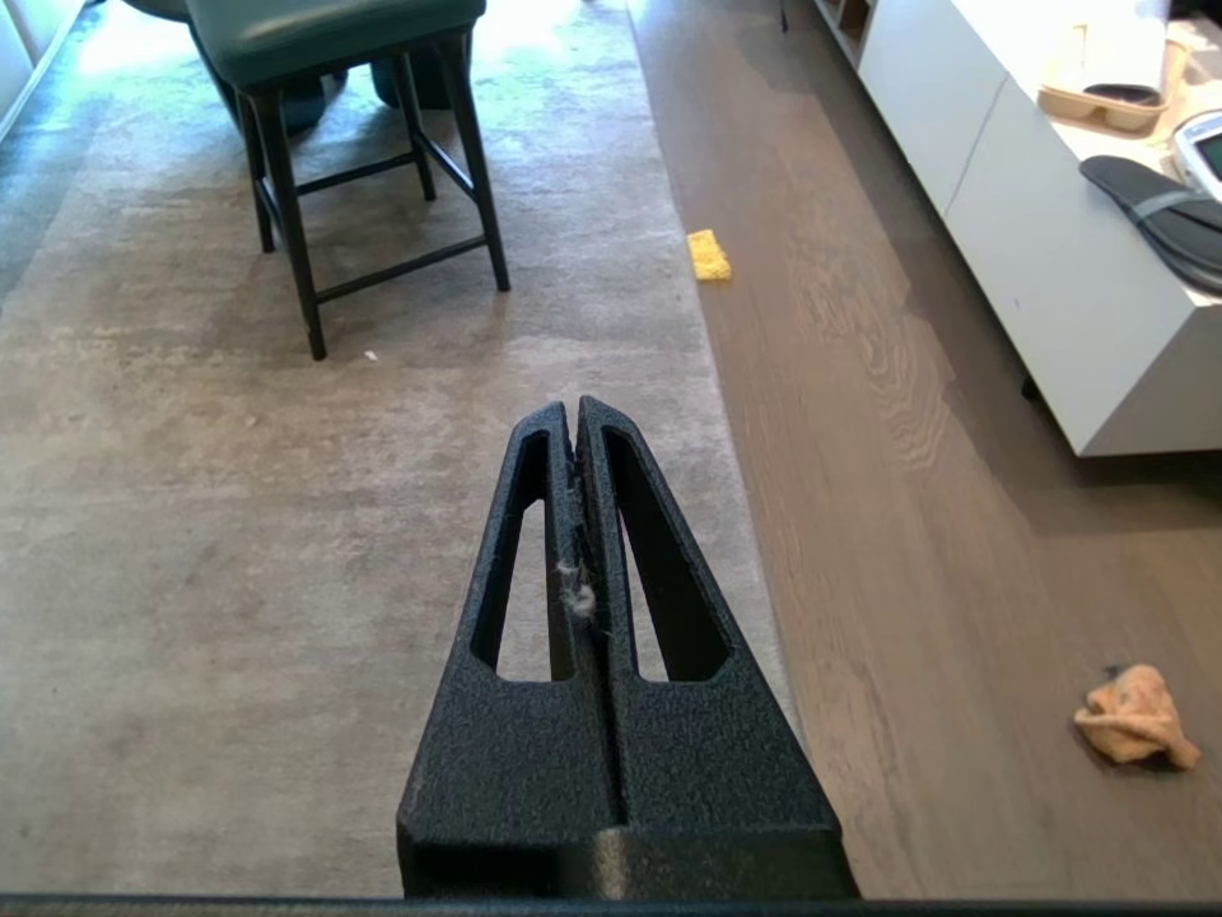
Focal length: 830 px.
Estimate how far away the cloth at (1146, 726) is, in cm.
104.0
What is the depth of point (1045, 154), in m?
1.24
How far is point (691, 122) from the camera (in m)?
2.03
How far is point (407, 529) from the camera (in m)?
1.32
